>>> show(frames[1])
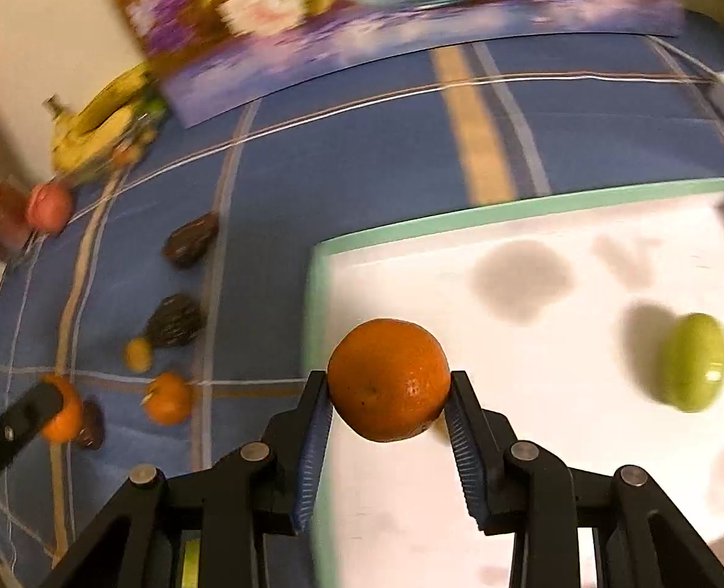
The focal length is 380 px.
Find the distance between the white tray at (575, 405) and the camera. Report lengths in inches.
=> 6.5
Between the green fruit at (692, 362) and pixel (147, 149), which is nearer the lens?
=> green fruit at (692, 362)
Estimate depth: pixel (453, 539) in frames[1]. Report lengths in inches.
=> 6.3
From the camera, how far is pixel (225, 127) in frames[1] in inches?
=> 13.9
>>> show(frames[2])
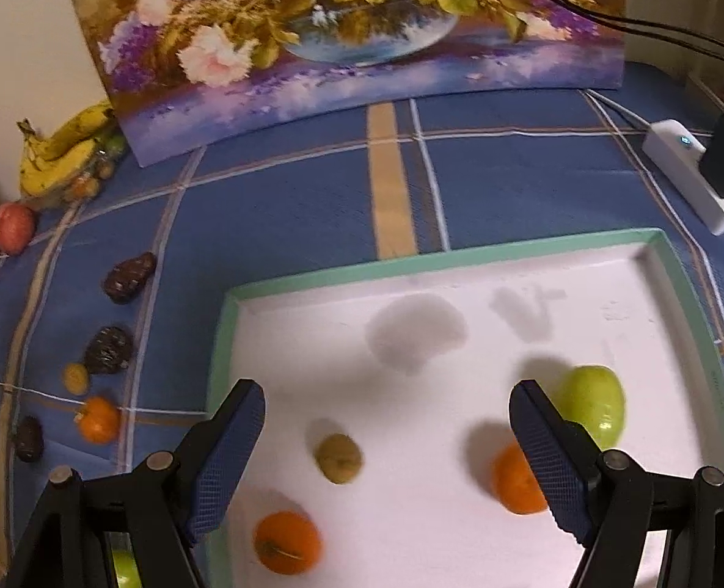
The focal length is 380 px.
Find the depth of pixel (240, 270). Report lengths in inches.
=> 10.8
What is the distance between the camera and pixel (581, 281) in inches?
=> 8.5
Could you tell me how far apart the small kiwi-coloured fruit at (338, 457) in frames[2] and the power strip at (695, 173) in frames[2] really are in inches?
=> 13.6
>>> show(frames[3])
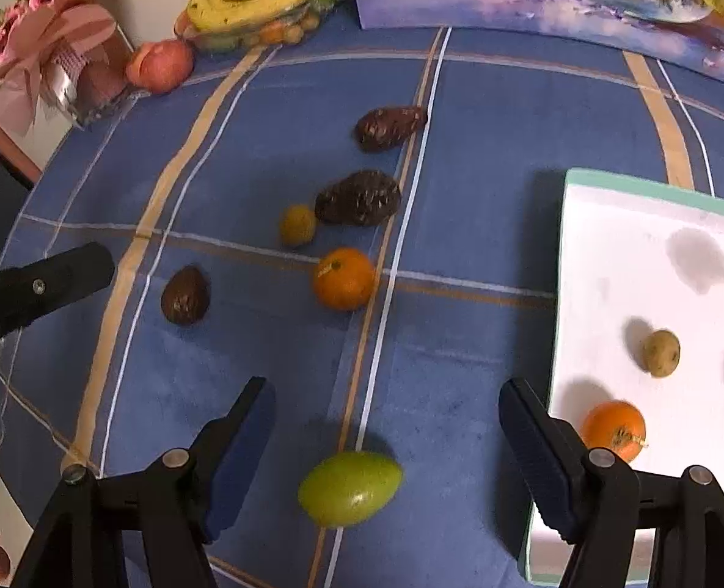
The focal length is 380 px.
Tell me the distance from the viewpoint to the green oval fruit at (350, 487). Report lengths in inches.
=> 6.3
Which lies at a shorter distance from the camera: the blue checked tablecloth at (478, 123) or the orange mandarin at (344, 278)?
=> orange mandarin
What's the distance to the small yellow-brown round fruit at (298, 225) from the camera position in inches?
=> 9.4
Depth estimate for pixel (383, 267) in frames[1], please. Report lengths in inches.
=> 9.1
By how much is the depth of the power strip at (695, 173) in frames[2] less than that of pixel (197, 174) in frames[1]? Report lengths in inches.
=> 4.9
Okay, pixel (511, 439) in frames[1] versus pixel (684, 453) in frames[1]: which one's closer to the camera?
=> pixel (511, 439) in frames[1]
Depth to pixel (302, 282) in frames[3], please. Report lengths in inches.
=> 9.6
